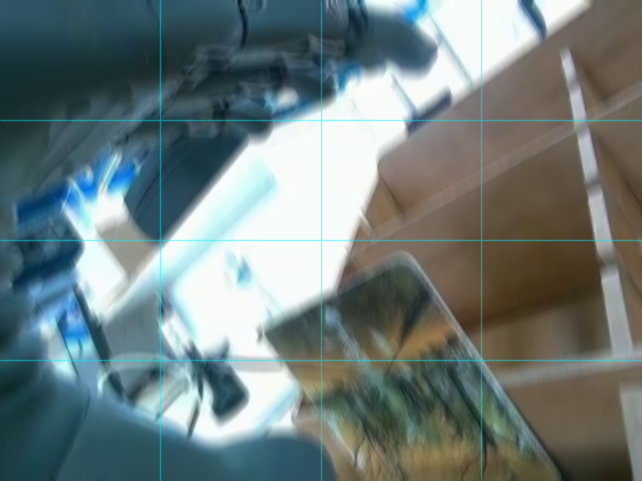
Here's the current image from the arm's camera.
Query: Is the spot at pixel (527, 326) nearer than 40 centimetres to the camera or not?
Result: yes
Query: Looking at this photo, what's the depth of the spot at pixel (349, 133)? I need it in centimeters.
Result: It's 59.8 centimetres away.
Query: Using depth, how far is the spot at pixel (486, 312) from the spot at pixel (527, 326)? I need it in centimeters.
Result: ~1.6 centimetres
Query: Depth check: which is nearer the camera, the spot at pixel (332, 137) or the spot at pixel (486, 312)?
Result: The spot at pixel (486, 312) is closer.
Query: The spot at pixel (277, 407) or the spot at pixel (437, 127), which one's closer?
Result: The nearer one is the spot at pixel (437, 127).
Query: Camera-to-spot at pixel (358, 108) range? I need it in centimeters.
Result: The spot at pixel (358, 108) sits about 62.3 centimetres away.
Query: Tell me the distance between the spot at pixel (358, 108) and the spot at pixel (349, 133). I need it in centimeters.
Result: About 5.1 centimetres, straight-line.
